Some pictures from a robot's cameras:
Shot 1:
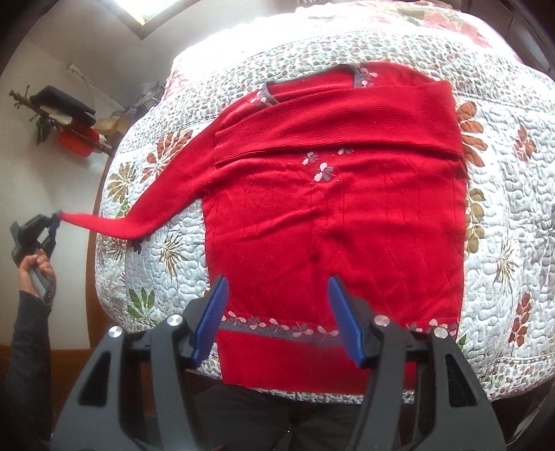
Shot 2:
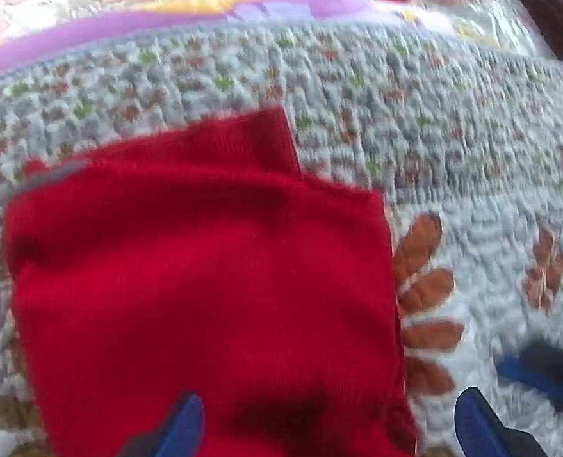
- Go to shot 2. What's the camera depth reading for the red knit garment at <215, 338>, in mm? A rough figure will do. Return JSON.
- {"value_mm": 205}
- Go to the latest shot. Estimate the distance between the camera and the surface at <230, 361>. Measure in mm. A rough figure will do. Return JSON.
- {"value_mm": 202}
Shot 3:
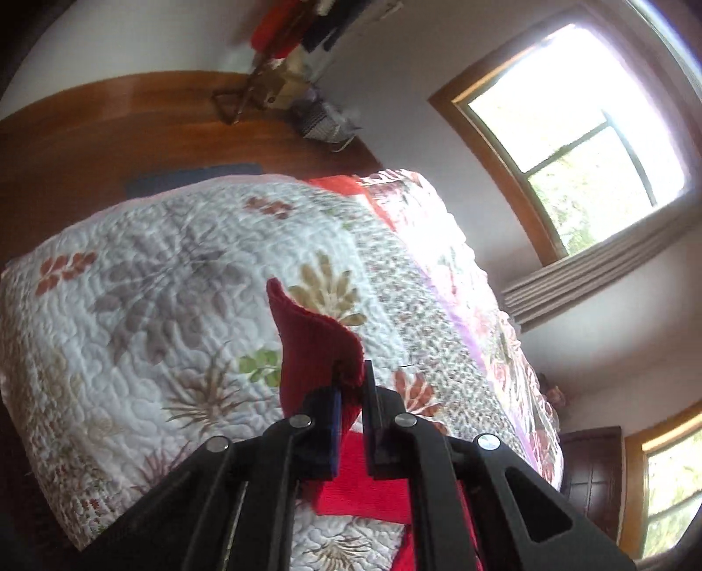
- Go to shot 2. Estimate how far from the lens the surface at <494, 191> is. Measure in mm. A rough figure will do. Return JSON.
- {"value_mm": 316}
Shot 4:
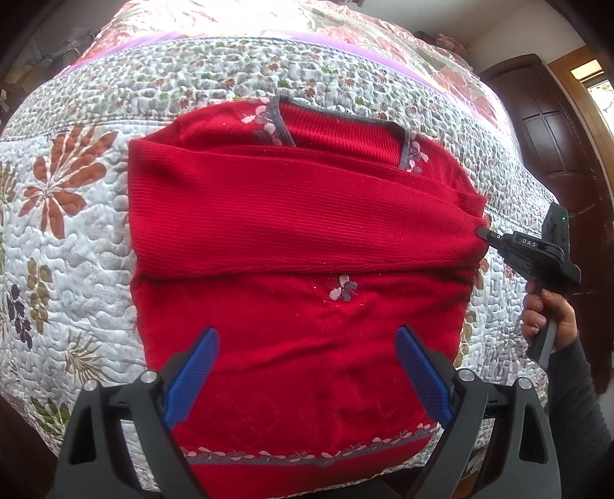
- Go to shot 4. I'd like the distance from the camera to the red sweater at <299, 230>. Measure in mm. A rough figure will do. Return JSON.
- {"value_mm": 220}
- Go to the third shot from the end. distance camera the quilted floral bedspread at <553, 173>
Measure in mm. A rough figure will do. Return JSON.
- {"value_mm": 325}
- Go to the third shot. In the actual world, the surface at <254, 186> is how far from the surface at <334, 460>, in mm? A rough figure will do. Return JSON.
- {"value_mm": 416}
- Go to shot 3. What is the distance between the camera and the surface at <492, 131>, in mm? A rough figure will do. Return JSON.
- {"value_mm": 1450}
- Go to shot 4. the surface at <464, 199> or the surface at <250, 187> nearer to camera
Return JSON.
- {"value": "surface at <250, 187>"}
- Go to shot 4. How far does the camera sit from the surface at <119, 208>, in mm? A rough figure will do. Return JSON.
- {"value_mm": 191}
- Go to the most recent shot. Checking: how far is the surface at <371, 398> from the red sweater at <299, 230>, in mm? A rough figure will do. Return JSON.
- {"value_mm": 212}
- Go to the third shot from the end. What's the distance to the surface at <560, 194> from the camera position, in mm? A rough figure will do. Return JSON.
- {"value_mm": 321}
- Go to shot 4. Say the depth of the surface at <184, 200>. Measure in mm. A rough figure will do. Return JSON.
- {"value_mm": 201}
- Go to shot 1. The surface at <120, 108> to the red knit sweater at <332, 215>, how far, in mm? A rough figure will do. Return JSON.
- {"value_mm": 2921}
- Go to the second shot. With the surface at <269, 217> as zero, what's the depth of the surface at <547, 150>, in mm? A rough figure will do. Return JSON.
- {"value_mm": 97}
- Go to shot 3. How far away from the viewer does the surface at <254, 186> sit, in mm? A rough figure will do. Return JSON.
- {"value_mm": 383}
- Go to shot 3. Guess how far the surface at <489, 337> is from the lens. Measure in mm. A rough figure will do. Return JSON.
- {"value_mm": 1127}
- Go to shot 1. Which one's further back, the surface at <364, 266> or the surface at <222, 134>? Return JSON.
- {"value": "surface at <222, 134>"}
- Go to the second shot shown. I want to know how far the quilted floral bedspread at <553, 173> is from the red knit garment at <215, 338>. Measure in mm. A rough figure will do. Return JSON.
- {"value_mm": 352}
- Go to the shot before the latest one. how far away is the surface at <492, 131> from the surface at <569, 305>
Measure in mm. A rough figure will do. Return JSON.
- {"value_mm": 1323}
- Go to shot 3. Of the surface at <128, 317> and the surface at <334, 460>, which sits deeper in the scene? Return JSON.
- {"value": "surface at <128, 317>"}
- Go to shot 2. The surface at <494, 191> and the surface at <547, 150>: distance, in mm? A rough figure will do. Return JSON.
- {"value_mm": 95}
